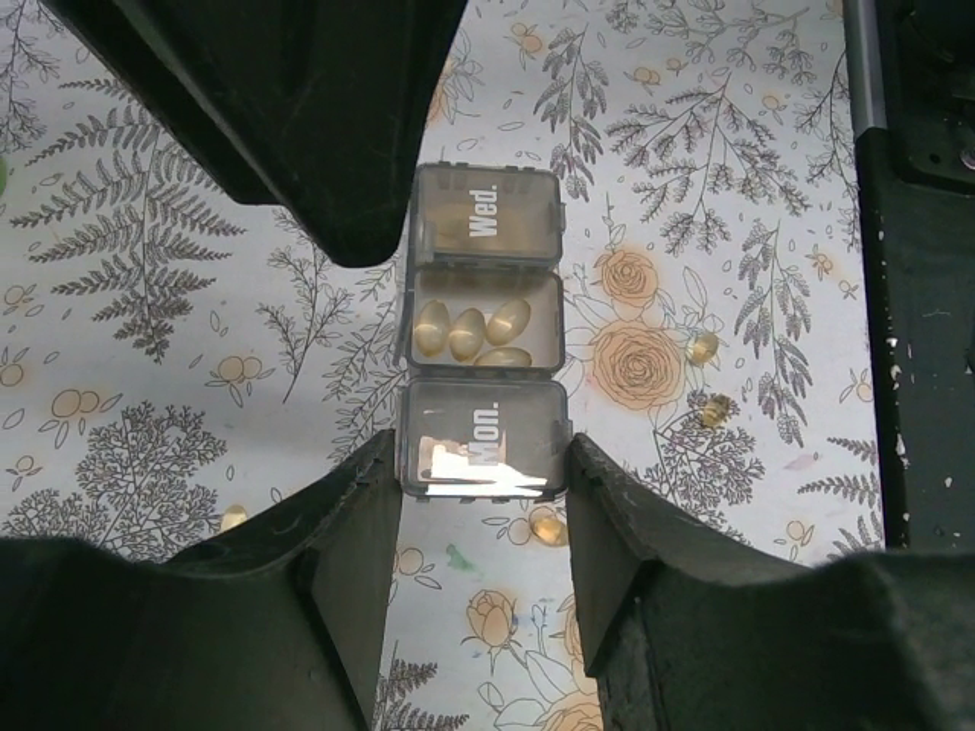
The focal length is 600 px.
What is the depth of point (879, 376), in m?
0.263
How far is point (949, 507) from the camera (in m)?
0.245
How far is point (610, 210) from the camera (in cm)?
27.6
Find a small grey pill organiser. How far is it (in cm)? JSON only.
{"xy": [485, 430], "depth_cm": 13.5}
